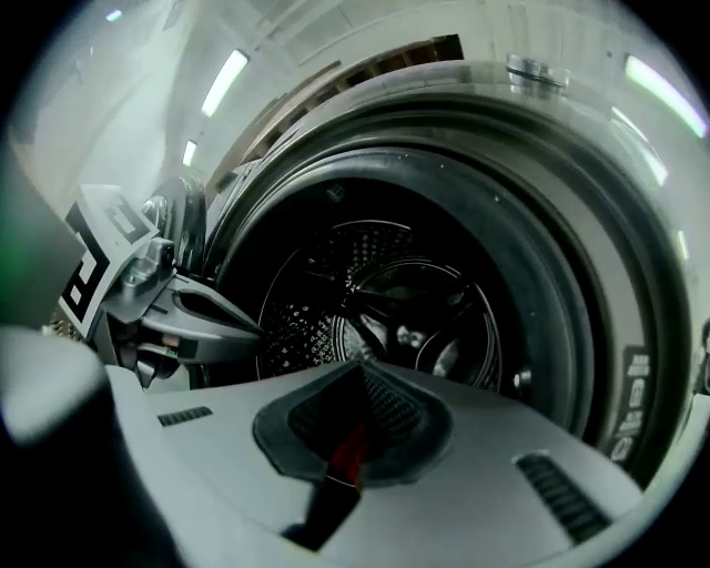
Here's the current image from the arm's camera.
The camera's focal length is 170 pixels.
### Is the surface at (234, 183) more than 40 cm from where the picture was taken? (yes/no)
yes

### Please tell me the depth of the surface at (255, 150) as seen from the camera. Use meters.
1.046

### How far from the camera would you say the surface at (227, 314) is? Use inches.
5.5

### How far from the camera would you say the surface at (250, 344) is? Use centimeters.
12.0

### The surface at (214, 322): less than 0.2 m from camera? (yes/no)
yes

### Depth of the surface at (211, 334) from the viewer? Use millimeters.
94

